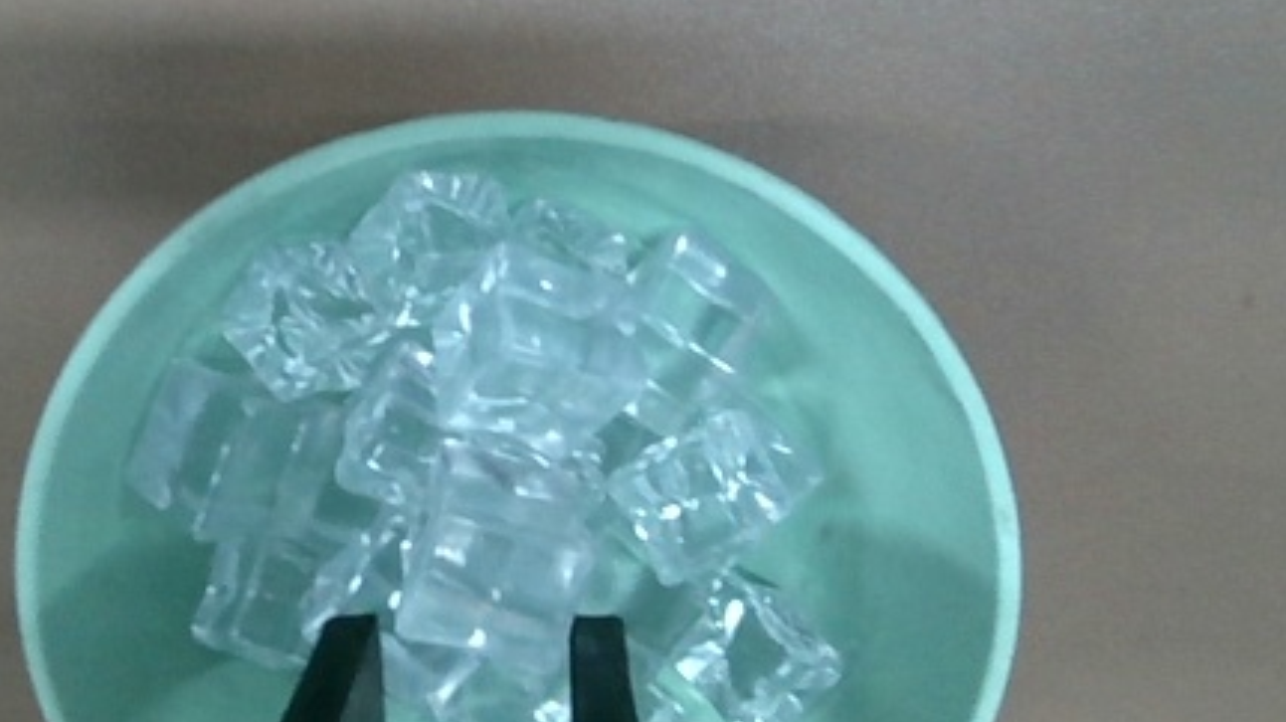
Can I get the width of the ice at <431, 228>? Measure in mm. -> That'd be about 17 millimeters.
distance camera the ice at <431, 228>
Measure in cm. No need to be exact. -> The camera is 17 centimeters from the ice at <431, 228>.
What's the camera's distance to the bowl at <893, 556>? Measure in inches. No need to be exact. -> The camera is 7 inches from the bowl at <893, 556>.
